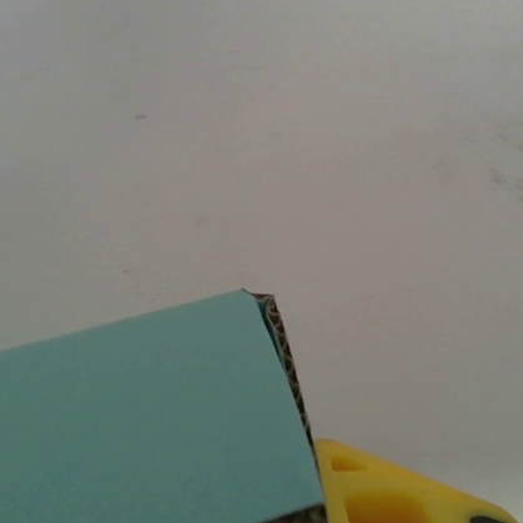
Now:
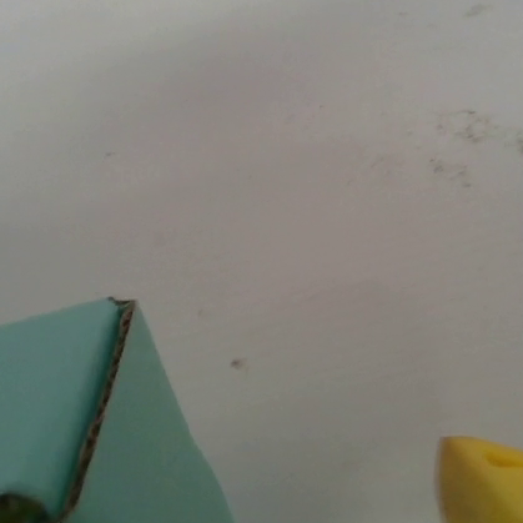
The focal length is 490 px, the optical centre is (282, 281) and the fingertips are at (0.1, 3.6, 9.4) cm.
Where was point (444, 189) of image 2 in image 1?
[502, 202]
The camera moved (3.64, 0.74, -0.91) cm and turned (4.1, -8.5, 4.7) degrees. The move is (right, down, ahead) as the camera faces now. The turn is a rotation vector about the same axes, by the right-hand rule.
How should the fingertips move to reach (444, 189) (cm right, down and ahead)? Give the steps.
Same point in image 1: (502, 202)
Lens distortion: small
Without the rotation = (502, 202) rotated by (-4.1, 8.5, -4.7) degrees = (587, 211)
Disparity in x = 587 − 444 = 143 px
Pixels from centre = 587 − 282 = 305 px
Depth = (focal length × move right − pixels from centre × move ahead) / disparity = (490 × 3.64 − 305 × (-0.91)) / 143 = (1783.6 − (-277.55)) / 143 = 2061.15 / 143 = 14.4 cm
Right of the camera = (x − centre x) × depth / focal length = (444 − 282) × 14.4 / 490 = 4.8 cm
Down from the camera = (y − centre y) × depth / focal length = (189 − 281) × 14.4 / 490 = -2.7 cm
From the fingertips = (right, down, depth) − fingertips = (4.8, -2.7, 14.4) − (0.1, 3.6, 9.4) = (4.7, -6.3, 5.0) cm
Would closing now pinch that exact spot? no
